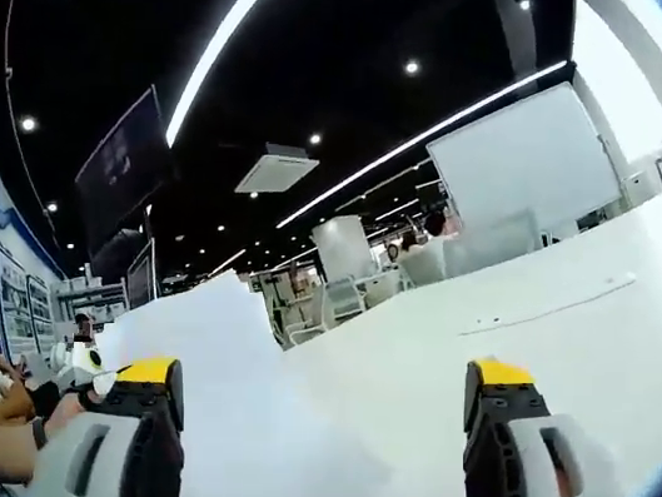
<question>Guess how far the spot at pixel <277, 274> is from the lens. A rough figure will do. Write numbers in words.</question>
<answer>nineteen feet</answer>
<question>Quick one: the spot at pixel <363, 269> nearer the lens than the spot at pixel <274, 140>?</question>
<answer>no</answer>
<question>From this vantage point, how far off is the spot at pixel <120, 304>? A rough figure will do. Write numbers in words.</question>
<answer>eleven feet</answer>
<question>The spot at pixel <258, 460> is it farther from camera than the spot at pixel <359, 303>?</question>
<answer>no</answer>
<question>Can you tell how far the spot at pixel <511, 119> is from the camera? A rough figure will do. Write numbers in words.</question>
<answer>three feet</answer>
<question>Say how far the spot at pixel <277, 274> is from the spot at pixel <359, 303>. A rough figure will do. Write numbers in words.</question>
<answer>nine feet</answer>
